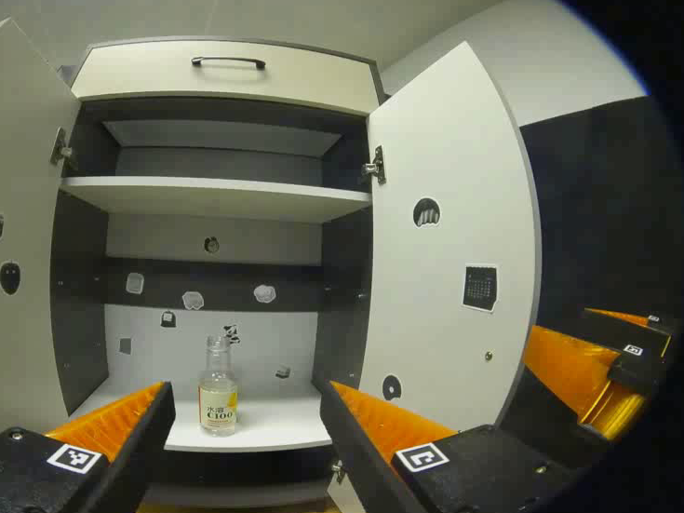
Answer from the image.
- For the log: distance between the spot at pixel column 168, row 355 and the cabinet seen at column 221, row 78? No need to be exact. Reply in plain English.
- Best guess: 614 millimeters.
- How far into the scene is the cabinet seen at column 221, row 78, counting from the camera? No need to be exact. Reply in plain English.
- It's roughly 342 millimeters from the lens.
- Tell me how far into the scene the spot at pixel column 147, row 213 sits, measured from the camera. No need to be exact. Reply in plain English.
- The camera is 516 millimeters from the spot at pixel column 147, row 213.
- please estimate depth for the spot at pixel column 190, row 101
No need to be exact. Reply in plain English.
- It's 346 millimeters away.
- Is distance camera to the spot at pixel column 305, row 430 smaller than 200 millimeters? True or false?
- false
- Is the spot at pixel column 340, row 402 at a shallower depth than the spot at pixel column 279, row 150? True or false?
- true
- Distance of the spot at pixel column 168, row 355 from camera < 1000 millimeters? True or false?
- true
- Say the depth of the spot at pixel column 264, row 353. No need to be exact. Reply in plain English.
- About 606 millimeters.
